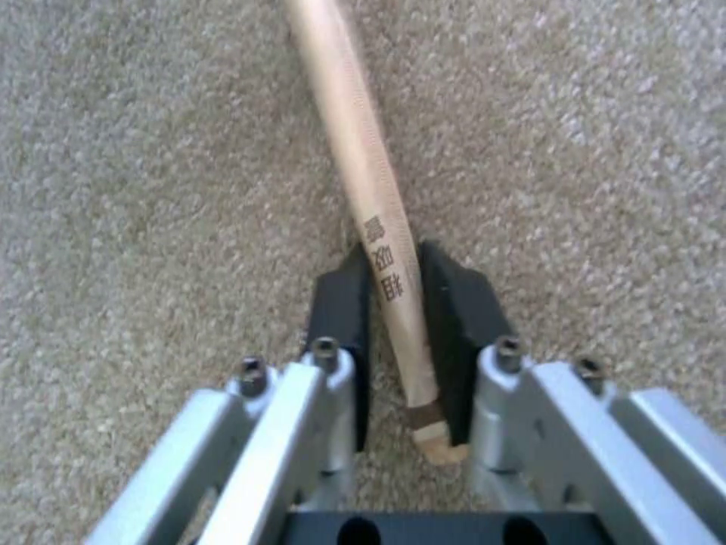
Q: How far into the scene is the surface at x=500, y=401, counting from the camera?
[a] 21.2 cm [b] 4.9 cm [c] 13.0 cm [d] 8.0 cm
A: [d] 8.0 cm
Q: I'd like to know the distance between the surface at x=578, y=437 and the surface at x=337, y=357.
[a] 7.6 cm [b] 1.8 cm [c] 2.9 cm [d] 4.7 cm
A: [d] 4.7 cm
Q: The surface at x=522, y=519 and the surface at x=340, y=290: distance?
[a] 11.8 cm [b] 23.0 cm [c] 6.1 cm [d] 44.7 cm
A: [c] 6.1 cm
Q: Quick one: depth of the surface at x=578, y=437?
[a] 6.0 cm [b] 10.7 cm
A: [a] 6.0 cm
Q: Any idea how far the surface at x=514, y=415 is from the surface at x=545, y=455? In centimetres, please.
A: 1.0 cm.
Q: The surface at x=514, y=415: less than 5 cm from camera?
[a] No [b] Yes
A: [a] No
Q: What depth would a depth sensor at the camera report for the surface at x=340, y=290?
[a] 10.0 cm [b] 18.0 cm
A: [a] 10.0 cm
